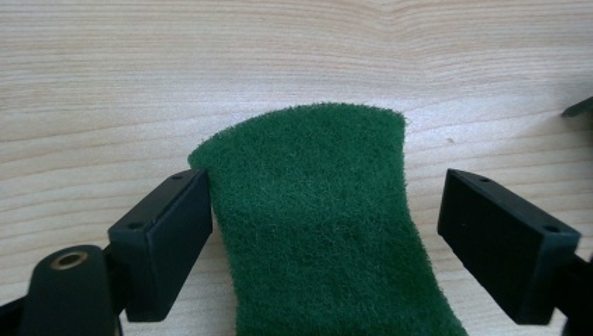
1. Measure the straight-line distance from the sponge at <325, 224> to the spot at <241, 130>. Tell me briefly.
The distance from the sponge at <325, 224> to the spot at <241, 130> is 1.9 inches.
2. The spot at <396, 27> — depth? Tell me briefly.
From the lens, the spot at <396, 27> is about 5.8 inches away.
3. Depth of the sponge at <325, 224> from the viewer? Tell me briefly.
From where the picture was taken, the sponge at <325, 224> is about 3.6 inches away.
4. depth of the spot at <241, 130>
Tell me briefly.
The distance from the camera to the spot at <241, 130> is 4.4 inches.
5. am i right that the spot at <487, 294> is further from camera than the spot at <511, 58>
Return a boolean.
false
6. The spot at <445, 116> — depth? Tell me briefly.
The distance from the camera to the spot at <445, 116> is 5.4 inches.
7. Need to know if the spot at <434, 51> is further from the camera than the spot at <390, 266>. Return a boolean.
true
